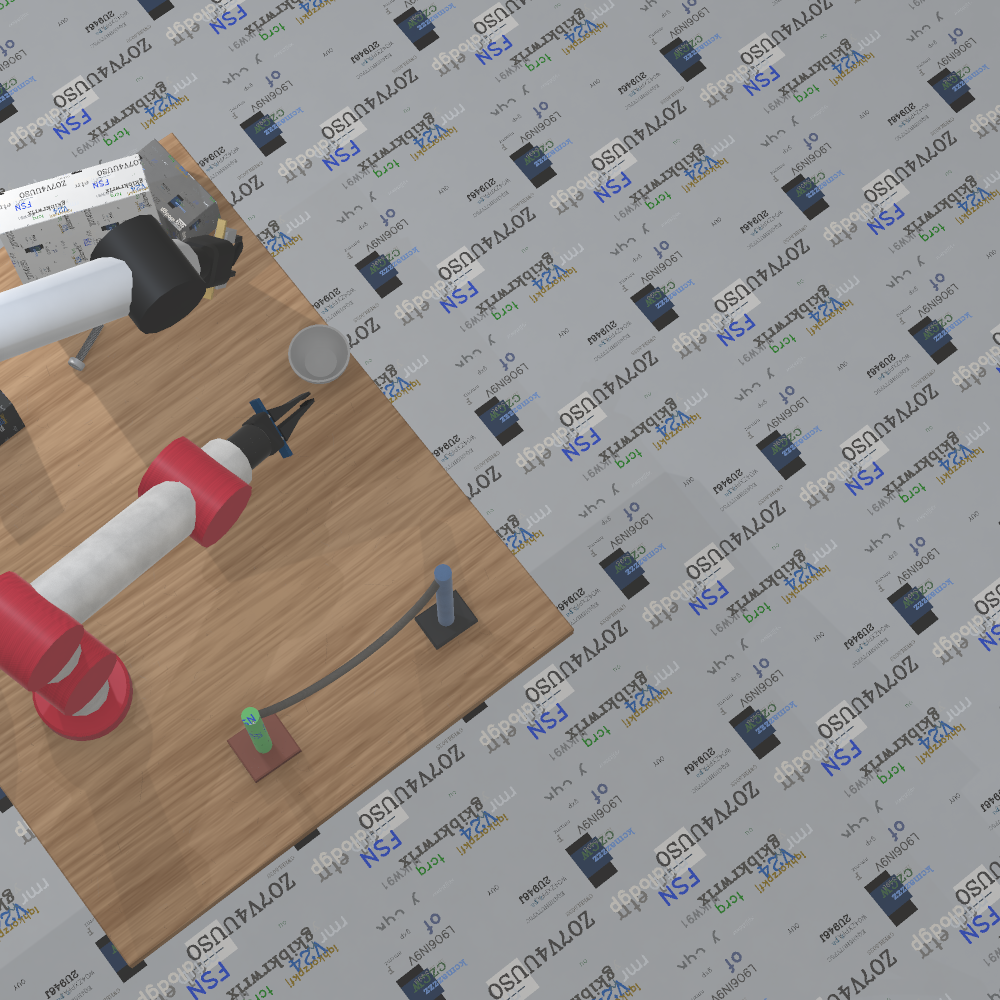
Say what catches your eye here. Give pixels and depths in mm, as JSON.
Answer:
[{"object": "bolt", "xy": [85, 349], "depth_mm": 3178}, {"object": "bowl", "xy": [319, 354], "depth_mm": 3189}]

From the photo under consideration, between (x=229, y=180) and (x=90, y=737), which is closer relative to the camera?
(x=90, y=737)

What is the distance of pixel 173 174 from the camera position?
3193mm

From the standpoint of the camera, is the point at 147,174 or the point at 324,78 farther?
the point at 324,78

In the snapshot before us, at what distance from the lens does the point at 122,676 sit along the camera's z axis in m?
3.020

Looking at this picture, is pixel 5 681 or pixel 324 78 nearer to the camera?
pixel 5 681

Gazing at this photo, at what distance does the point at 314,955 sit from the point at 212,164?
146.9 cm

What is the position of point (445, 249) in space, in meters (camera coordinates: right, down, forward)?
(-0.100, -0.460, 4.249)

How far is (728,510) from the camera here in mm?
4101

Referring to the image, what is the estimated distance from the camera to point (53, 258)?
307.9 cm

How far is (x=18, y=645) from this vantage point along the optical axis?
2.630 metres

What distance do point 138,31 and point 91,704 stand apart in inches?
71.91

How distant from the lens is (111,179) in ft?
9.809

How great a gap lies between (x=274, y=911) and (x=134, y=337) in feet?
3.777

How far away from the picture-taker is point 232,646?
3.069 meters

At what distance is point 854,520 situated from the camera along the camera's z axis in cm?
409.7

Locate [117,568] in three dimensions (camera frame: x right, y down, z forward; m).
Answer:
(-0.455, 0.081, 2.749)

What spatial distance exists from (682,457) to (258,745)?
138.6 cm
